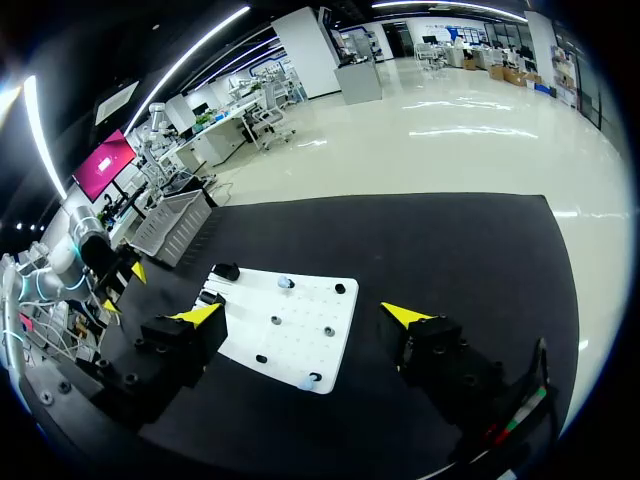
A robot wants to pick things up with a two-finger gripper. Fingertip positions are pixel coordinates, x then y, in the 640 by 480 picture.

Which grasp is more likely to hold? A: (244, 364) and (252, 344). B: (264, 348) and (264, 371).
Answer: B

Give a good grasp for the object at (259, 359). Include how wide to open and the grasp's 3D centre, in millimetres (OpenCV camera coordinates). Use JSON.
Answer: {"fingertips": [[259, 370], [267, 348]], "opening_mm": 35, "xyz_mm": [-61, 173, 248]}

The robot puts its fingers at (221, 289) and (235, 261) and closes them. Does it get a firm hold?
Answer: Yes

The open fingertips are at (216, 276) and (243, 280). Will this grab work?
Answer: Yes

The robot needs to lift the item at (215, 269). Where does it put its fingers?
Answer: [[215, 276], [247, 274]]

